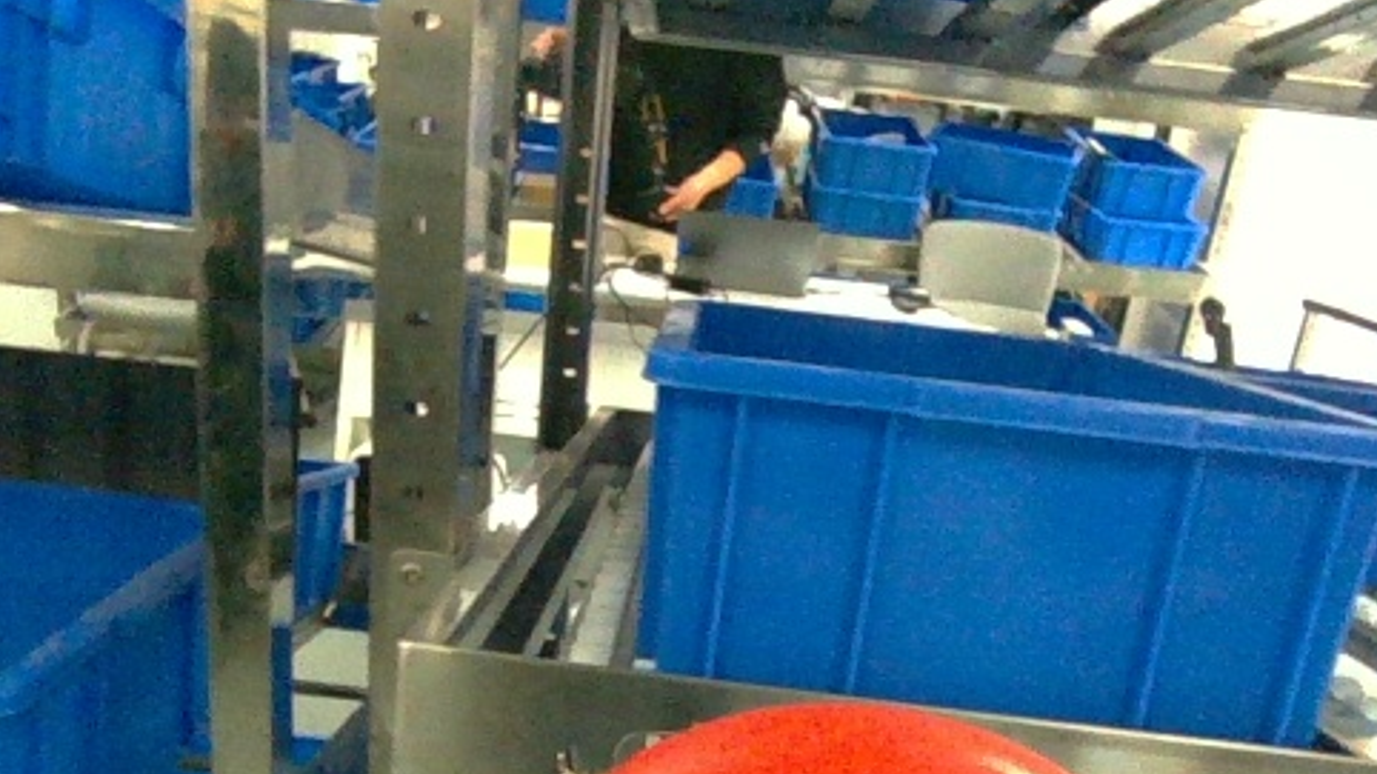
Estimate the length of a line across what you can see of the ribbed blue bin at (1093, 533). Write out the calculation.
Actual size ~ 32.5 cm
Edge pixels: (652, 482), (1364, 565)
Size in pixels = sqrt((1364 - 652)**2 + (565 - 482)**2) = 717 px
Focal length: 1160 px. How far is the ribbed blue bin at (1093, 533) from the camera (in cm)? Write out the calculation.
Distance from the camera = focal length * actual size / size in pixels = 1160 * 32.5 / 717 = 52.6 cm
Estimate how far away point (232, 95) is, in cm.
53.5
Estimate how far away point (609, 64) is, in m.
1.102
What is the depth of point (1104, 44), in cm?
117.5
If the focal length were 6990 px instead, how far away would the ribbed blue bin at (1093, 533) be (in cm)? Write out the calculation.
Distance from the camera = focal length * actual size / size in pixels = 6990 * 32.5 / 717 = 316.8 cm
